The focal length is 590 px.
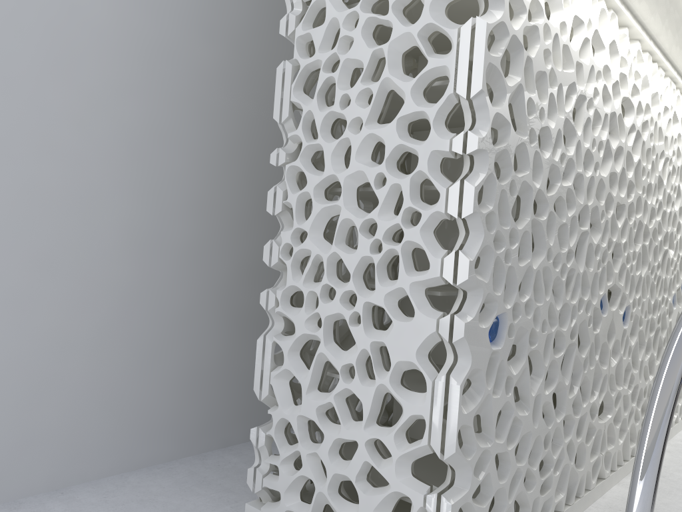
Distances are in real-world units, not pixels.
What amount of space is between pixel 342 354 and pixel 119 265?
166 centimetres

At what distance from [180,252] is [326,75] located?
1.70 metres

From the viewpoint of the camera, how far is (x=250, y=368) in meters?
4.55

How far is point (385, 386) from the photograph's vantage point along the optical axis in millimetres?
2670

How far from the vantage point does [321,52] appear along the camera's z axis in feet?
9.97

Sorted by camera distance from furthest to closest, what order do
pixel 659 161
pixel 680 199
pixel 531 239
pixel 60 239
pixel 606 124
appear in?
1. pixel 680 199
2. pixel 659 161
3. pixel 606 124
4. pixel 60 239
5. pixel 531 239

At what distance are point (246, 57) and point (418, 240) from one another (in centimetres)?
248

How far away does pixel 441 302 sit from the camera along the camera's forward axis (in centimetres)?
357

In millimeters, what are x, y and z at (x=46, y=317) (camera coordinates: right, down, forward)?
(-1682, 348, 3371)

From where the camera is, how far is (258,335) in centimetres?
459

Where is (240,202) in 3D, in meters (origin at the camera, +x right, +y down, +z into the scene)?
(-0.75, -0.40, 4.39)

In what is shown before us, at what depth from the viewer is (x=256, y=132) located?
4463 millimetres

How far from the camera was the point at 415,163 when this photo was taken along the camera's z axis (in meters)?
3.74

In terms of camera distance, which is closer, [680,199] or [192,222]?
[192,222]

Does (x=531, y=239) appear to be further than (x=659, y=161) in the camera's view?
No

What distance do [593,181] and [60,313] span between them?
10.6 feet

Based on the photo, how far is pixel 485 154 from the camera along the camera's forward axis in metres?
2.50

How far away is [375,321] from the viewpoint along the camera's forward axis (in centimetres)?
281

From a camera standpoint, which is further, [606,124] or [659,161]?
[659,161]

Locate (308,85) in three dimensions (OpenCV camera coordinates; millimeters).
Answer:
(-174, -923, 3191)

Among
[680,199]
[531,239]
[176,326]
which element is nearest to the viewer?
[531,239]

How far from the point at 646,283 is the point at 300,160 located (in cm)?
313

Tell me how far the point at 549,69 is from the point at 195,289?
8.67 feet
